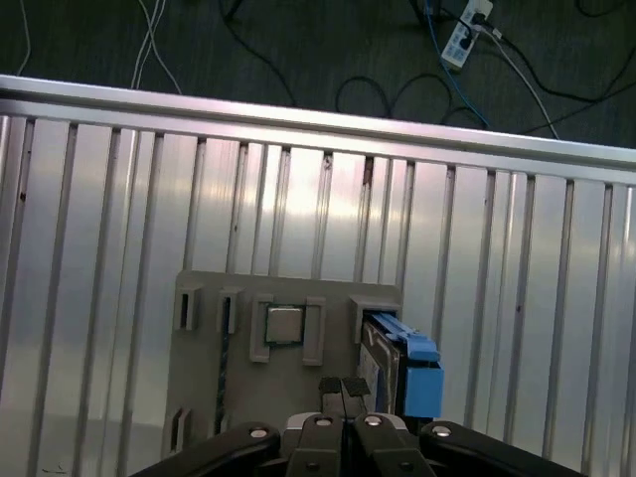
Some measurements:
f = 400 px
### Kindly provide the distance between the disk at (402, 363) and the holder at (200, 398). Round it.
22 cm

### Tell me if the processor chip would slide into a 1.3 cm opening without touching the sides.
No

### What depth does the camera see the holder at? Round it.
36 cm

